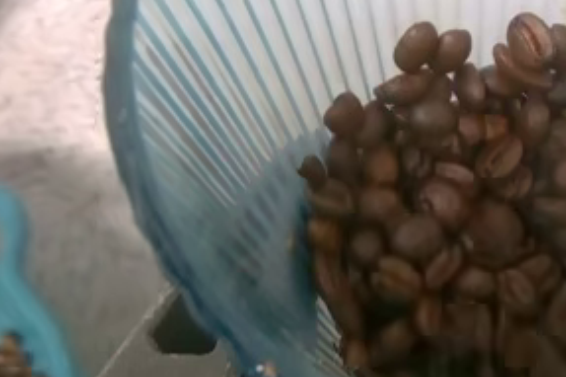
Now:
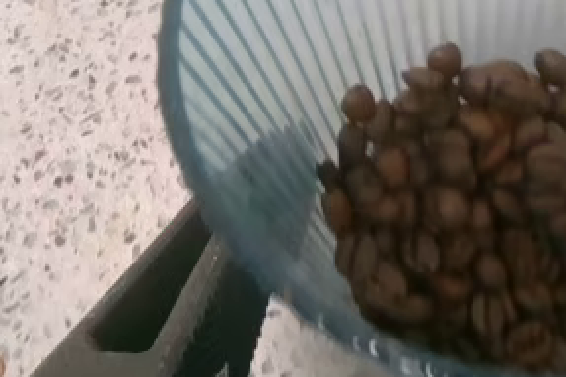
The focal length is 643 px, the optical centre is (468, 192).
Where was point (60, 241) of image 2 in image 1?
hidden
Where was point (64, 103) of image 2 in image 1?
hidden
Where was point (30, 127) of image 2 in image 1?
hidden
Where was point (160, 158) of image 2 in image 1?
hidden
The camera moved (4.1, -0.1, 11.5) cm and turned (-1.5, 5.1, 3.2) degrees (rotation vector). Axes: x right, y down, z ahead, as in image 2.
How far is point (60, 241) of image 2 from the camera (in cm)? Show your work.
In image 1: hidden, so can't triangulate
Depth by eye ≈ 17.1 cm
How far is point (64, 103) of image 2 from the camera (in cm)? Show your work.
In image 1: hidden, so can't triangulate
Depth by eye ≈ 19.0 cm
